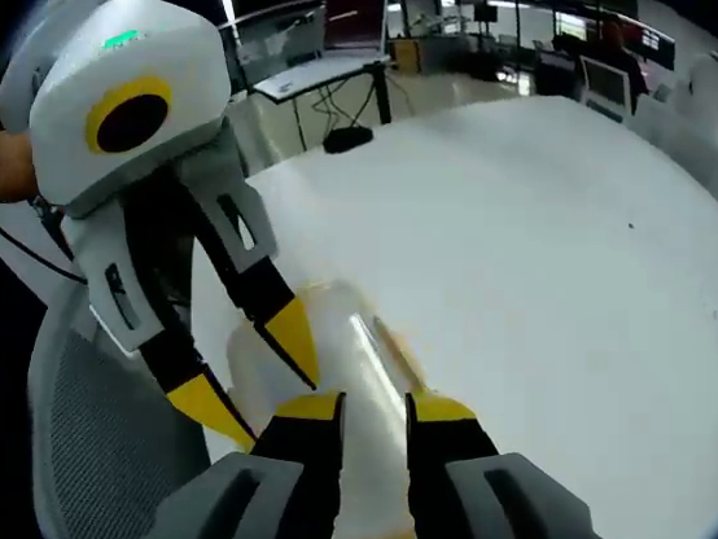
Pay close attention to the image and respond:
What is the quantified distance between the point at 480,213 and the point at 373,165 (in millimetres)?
200

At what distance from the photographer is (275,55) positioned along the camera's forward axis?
4.072m

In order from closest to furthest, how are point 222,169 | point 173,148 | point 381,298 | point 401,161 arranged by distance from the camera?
point 173,148 < point 222,169 < point 381,298 < point 401,161

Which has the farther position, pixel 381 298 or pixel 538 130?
pixel 538 130

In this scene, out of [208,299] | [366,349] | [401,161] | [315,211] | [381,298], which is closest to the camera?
[366,349]

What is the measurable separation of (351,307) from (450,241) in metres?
0.131

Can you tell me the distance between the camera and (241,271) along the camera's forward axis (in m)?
0.109

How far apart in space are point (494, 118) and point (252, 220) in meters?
0.625

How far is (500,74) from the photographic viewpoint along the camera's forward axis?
3.372 metres

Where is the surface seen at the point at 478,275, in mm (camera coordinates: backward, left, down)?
(-256, -119, 6)

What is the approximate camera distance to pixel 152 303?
0.287ft

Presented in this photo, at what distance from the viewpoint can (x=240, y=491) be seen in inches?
1.70

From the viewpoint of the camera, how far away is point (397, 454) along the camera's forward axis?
170mm

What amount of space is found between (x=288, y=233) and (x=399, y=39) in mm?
5214

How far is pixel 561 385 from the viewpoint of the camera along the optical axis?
0.547 ft

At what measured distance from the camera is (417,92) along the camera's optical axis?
3028mm

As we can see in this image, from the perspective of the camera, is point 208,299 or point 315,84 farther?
point 315,84

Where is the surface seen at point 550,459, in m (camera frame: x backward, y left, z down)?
(-0.132, -0.144, 0.145)

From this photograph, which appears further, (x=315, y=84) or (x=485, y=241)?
(x=315, y=84)

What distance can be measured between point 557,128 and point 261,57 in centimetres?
577.9

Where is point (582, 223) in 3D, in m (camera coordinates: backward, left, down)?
(-0.268, -0.291, -0.062)

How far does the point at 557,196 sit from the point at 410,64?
492.1cm

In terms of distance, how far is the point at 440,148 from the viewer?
437 millimetres
